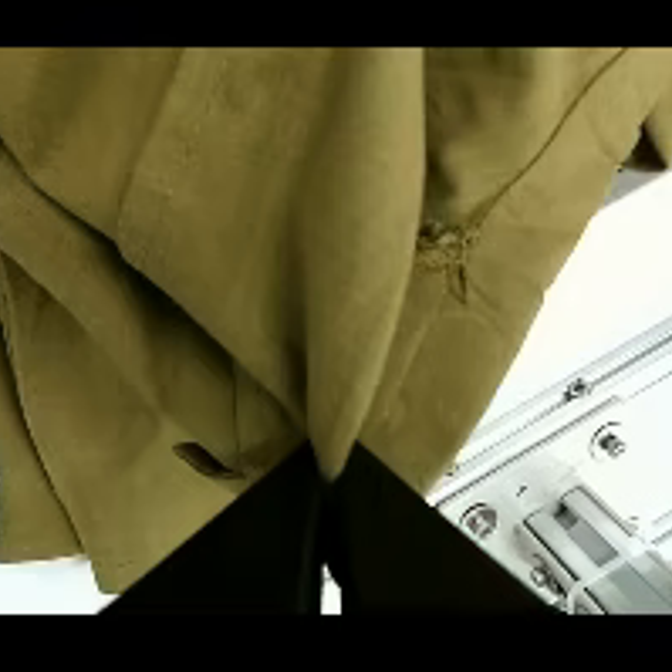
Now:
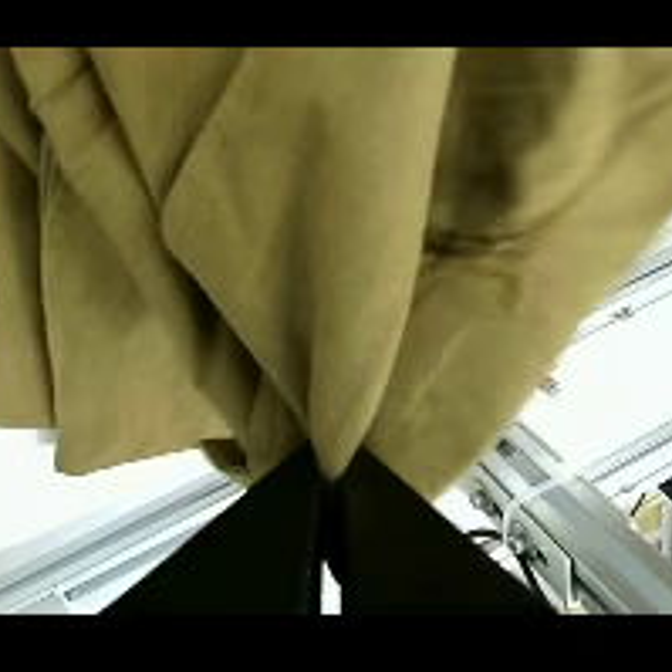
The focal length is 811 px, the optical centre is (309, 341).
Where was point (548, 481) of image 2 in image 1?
[616, 558]
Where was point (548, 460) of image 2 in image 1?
[616, 533]
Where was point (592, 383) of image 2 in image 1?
[662, 434]
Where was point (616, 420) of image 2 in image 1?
out of view
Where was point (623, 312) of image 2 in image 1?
out of view
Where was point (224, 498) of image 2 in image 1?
hidden
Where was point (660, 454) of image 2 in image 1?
out of view
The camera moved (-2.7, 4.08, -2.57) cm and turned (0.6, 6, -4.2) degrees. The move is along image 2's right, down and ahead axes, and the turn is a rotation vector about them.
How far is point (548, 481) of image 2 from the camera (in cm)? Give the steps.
Match in image 1: (616, 558)
Lens distortion: small
Without the rotation = (616, 558) rotated by (-0.6, -6, 4.2) degrees = (507, 578)
Parallax in y = 578 - 481 = 97 px
Pixels from centre = 578 - 341 = 237 px
Depth = (focal length * move down - pixels from centre * move ahead) / parallax = (811 * 4.08 - 237 * (-2.57)) / 97 = (3308.88 - (-609.09)) / 97 = 3917.97 / 97 = 40.4 cm
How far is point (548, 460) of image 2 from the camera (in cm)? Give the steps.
Match in image 1: (616, 533)
Lens distortion: small
Without the rotation = (616, 533) rotated by (-0.6, -6, 4.2) degrees = (508, 554)
Parallax in y = 554 - 460 = 94 px
Pixels from centre = 554 - 341 = 213 px
Depth = (focal length * move down - pixels from centre * move ahead) / parallax = (811 * 4.08 - 213 * (-2.57)) / 94 = (3308.88 - (-547.41)) / 94 = 3856.29 / 94 = 41.0 cm
